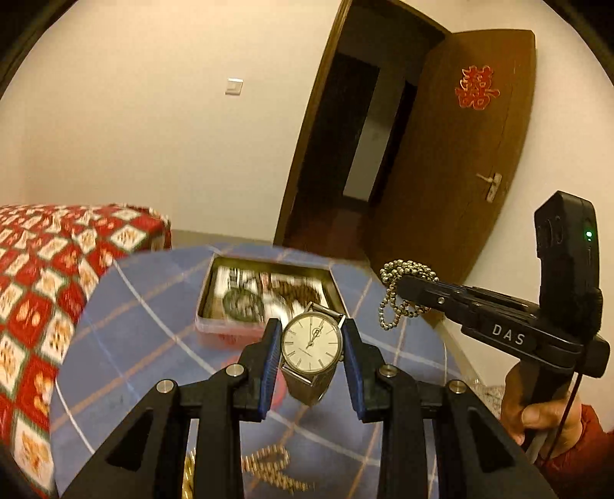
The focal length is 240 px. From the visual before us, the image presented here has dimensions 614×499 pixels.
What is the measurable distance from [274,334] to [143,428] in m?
0.072

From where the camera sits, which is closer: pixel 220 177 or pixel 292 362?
pixel 292 362

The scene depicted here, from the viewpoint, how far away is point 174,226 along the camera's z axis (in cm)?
135.7

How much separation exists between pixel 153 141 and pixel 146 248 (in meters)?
1.056

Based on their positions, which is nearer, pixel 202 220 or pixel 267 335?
pixel 267 335

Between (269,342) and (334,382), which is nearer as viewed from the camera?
(269,342)

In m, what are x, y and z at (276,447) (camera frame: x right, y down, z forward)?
(-0.033, 0.181, 0.180)

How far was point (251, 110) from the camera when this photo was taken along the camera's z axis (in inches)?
42.69

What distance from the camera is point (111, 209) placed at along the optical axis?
0.485m

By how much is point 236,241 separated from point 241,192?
0.346 meters

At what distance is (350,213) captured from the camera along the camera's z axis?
2.957 meters

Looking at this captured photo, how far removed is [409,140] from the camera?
143.8cm

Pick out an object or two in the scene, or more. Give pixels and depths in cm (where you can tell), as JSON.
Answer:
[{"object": "gold bead chain", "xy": [269, 468]}, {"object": "white-dialled wristwatch", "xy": [313, 342], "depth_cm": 10.9}]

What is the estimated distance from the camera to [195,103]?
0.973m

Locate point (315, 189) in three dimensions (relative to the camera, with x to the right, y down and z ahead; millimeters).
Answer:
(79, -1006, 3042)

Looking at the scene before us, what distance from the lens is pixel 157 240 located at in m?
0.498

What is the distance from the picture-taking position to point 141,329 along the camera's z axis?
0.786 feet

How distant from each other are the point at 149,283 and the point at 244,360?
31.1 cm
